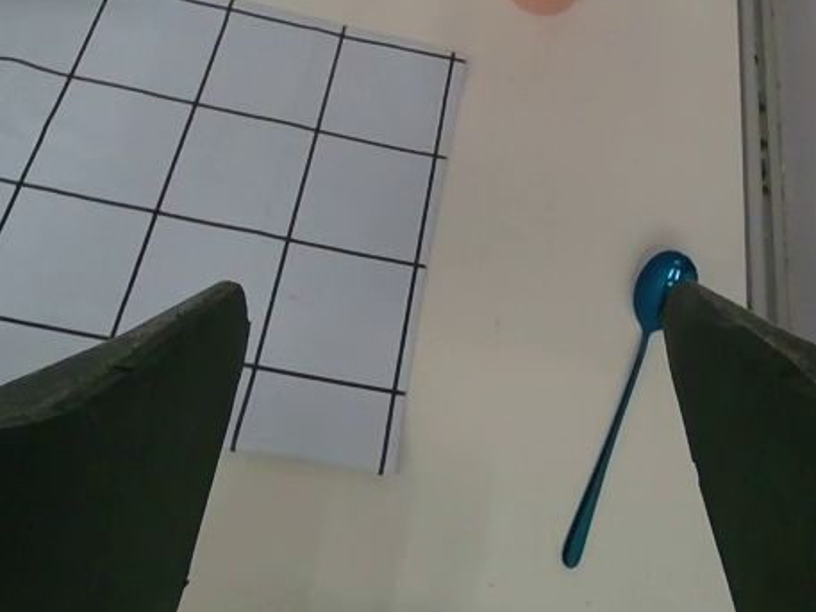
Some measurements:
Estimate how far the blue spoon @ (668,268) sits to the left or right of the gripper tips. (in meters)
right by 0.138

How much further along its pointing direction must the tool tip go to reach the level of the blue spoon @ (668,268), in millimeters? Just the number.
177

